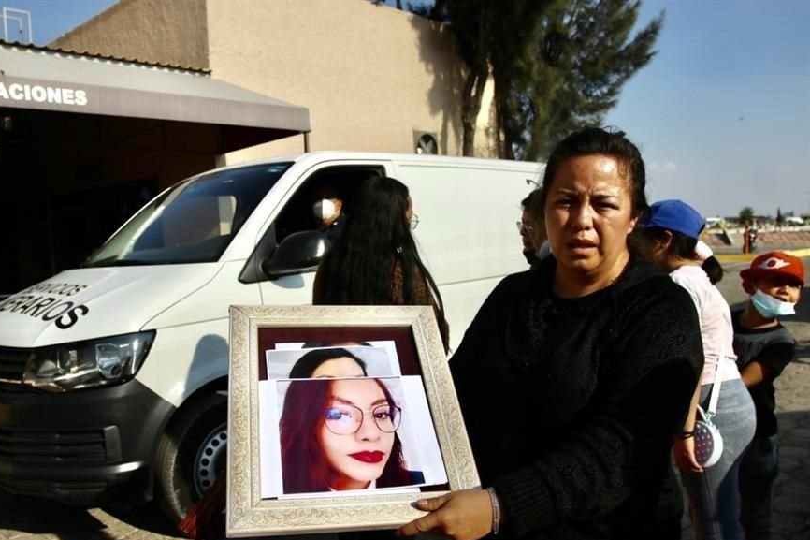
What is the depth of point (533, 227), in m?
3.10
